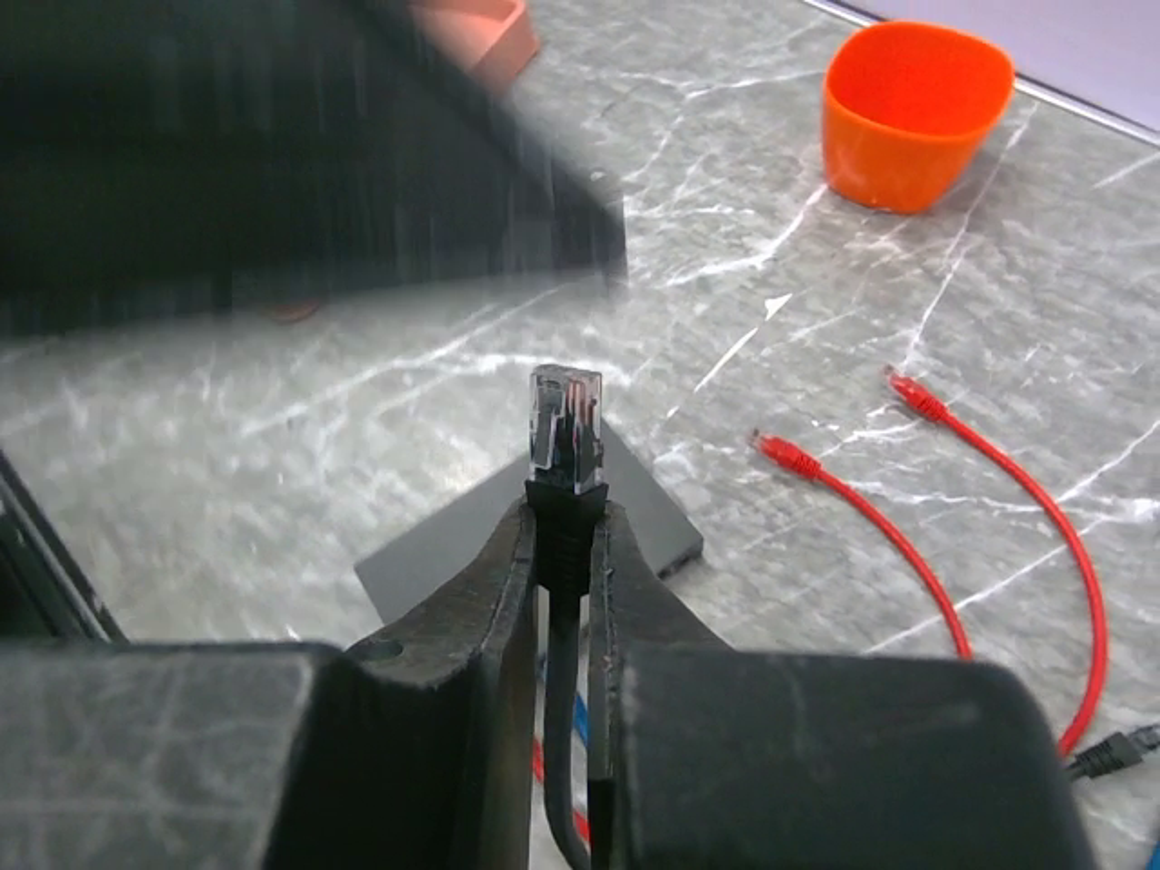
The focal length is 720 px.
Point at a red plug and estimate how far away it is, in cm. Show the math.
Pixel: (925, 403)
Endpoints: (886, 370), (945, 421)
Span in pixels = √((945 − 886)² + (421 − 370)²) = 78 px
Actual span ≈ 4.4 cm
Distance = focal length × actual span / span in pixels = 720 × 4.4 / 78 = 40.6 cm
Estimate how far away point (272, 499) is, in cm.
43.1
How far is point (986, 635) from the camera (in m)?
0.358
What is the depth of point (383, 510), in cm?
42.1
